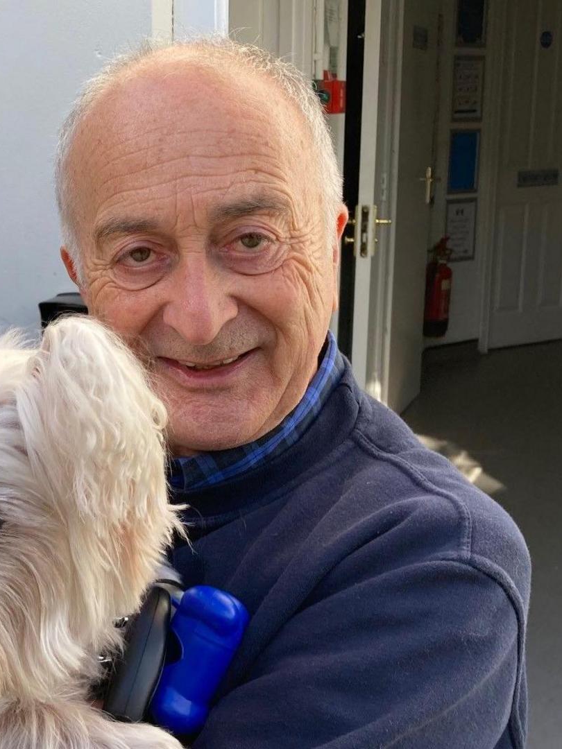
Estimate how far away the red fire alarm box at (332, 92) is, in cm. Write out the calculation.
Endpoints: (327, 70), (327, 114)
Actual size ~ 14.2 cm
Size in pixels = 114 - 70 = 44 px
Focal length ~ 950 px
Distance from the camera = focal length * actual size / size in pixels = 950 * 14.2 / 44 = 306.6 cm
